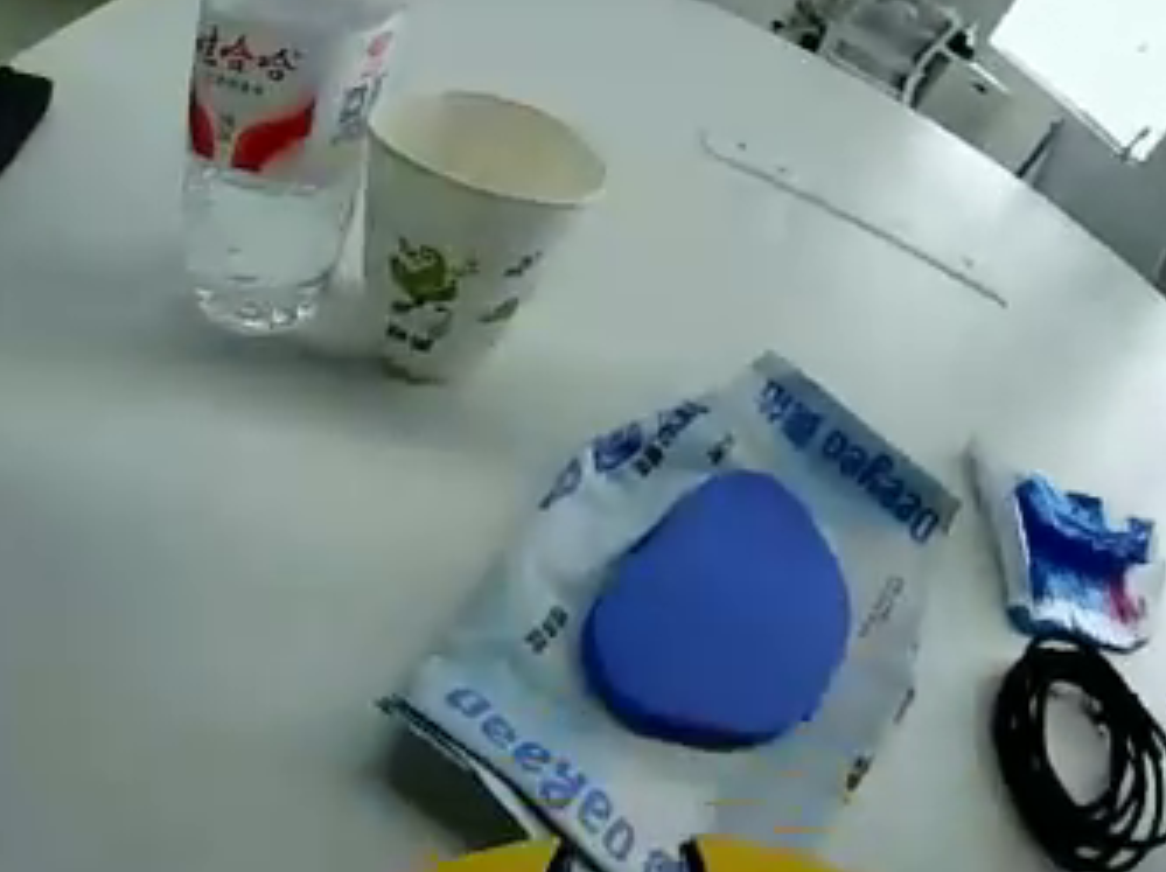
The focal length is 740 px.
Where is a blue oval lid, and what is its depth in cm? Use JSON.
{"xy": [712, 604], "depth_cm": 22.0}
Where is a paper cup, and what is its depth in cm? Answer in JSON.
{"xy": [467, 229], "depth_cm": 18.6}
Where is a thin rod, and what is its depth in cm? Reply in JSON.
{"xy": [852, 211], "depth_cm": 50.6}
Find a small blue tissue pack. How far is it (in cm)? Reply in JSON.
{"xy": [1073, 555], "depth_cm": 32.7}
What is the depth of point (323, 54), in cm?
14.7
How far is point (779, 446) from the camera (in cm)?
27.7
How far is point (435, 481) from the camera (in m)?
0.218
